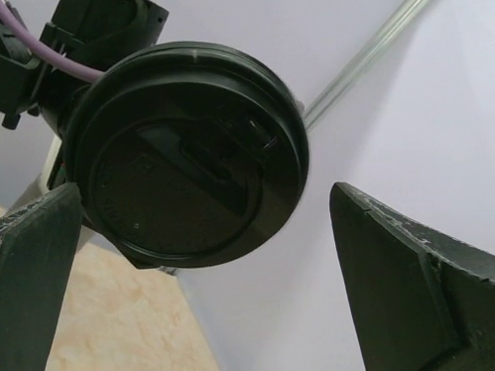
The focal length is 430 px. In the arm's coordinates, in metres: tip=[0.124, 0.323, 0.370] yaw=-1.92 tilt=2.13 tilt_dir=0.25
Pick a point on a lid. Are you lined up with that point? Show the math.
Lid: at (227, 178)
Spot straight below the gripper: (206, 194)
Gap right in the picture: about 0.001 m
Gap up in the picture: about -0.007 m, after correcting for the viewing angle (in raw pixels, the point is above the landing spot)
Picture right, in the arm's axes = (cos(yaw), sin(yaw)) = (cos(-1.92), sin(-1.92)) = (-0.342, -0.940)
Picture up, in the arm's axes = (-sin(yaw), cos(yaw)) = (0.940, -0.342)
Move = gap right * picture right + gap up * picture up = 0.001 * (-0.342, -0.940) + (-0.007) * (0.940, -0.342) = (-0.007, 0.001) m
Target = tip + move = (0.124, 0.323) + (-0.007, 0.001) = (0.117, 0.324) m
Distance to move = sqrt((-0.007)^2 + 0.001^2) = 0.007 m
Lined up (within 0.02 m)? 0.007 < 0.02, so yes
